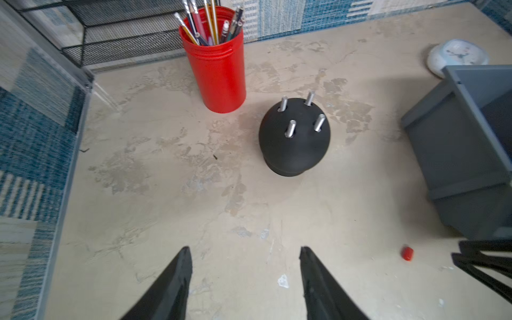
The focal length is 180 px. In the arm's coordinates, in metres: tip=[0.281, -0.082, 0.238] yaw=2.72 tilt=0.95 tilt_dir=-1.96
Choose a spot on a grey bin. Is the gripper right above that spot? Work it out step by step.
Grey bin: pixel (457, 127)
Spot straight below the gripper: (254, 255)
Gap right in the picture ≈ 0.313 m
Gap up in the picture ≈ 0.160 m
Picture right, in the arm's axes = (cos(yaw), sin(yaw)) = (cos(2.72), sin(2.72)) = (-0.912, 0.409)
Picture up, in the arm's axes = (-sin(yaw), cos(yaw)) = (-0.409, -0.912)
Move = gap right × picture right + gap up × picture up = 0.313 × (-0.912, 0.409) + 0.160 × (-0.409, -0.912) = (-0.351, -0.018) m
Target = tip + move = (0.281, -0.082) + (-0.351, -0.018) = (-0.070, -0.100) m
Distance to move = √((-0.351)² + (-0.018)²) = 0.351 m
Lined up (within 0.02 m)? 0.351 ≥ 0.02, so no
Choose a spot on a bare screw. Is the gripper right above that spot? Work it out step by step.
Bare screw: pixel (290, 130)
Spot straight below the gripper: (254, 255)
Gap right in the picture ≈ 0.054 m
Gap up in the picture ≈ 0.141 m
Picture right, in the arm's axes = (cos(yaw), sin(yaw)) = (cos(2.72), sin(2.72)) = (-0.912, 0.409)
Picture up, in the arm's axes = (-sin(yaw), cos(yaw)) = (-0.409, -0.912)
Move = gap right × picture right + gap up × picture up = 0.054 × (-0.912, 0.409) + 0.141 × (-0.409, -0.912) = (-0.107, -0.107) m
Target = tip + move = (0.281, -0.082) + (-0.107, -0.107) = (0.174, -0.189) m
Distance to move = √((-0.107)² + (-0.107)²) = 0.151 m
Lined up (within 0.02 m)? 0.151 ≥ 0.02, so no
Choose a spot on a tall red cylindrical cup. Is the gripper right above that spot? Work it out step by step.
Tall red cylindrical cup: pixel (216, 61)
Spot straight below the gripper: (254, 255)
Gap right in the picture ≈ -0.056 m
Gap up in the picture ≈ 0.266 m
Picture right, in the arm's axes = (cos(yaw), sin(yaw)) = (cos(2.72), sin(2.72)) = (-0.912, 0.409)
Picture up, in the arm's axes = (-sin(yaw), cos(yaw)) = (-0.409, -0.912)
Move = gap right × picture right + gap up × picture up = -0.056 × (-0.912, 0.409) + 0.266 × (-0.409, -0.912) = (-0.058, -0.265) m
Target = tip + move = (0.281, -0.082) + (-0.058, -0.265) = (0.223, -0.347) m
Distance to move = √((-0.058)² + (-0.265)²) = 0.271 m
Lined up (within 0.02 m)? 0.271 ≥ 0.02, so no
